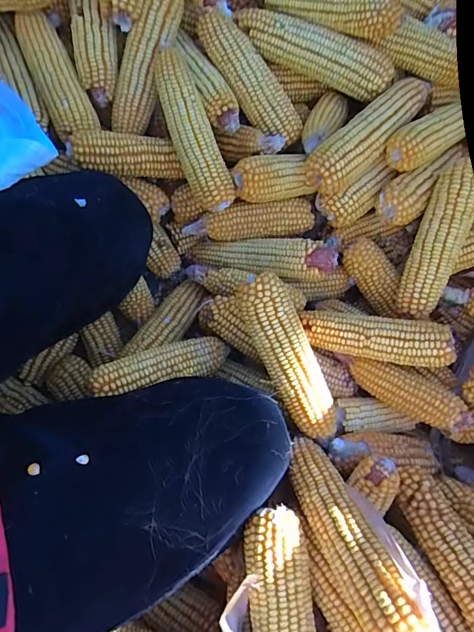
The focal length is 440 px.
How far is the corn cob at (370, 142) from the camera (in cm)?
54.2
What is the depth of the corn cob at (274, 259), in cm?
57.6
